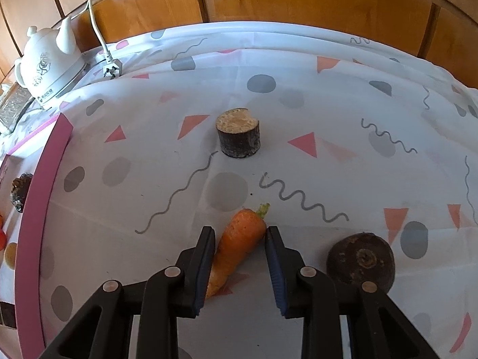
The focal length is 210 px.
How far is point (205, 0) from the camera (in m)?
0.249
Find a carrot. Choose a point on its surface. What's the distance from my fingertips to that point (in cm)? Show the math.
Where the fingertips would meet: pixel (240, 233), depth ≈ 12.9 cm
Carrot: pixel (246, 228), depth ≈ 11.1 cm
Ahead = object depth − fingertip depth = 11.1 − 12.9 = -1.8 cm
Right of the fingertips ≈ 0.3 cm
Down from the fingertips ≈ -0.8 cm
Straight-line distance = √(ahead² + right² + down²) = √((-1.8)² + 0.3² + (-0.8)²) = 2.0 cm
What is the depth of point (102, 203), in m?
0.145
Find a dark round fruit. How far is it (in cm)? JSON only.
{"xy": [363, 257], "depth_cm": 9.3}
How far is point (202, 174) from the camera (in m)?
0.155
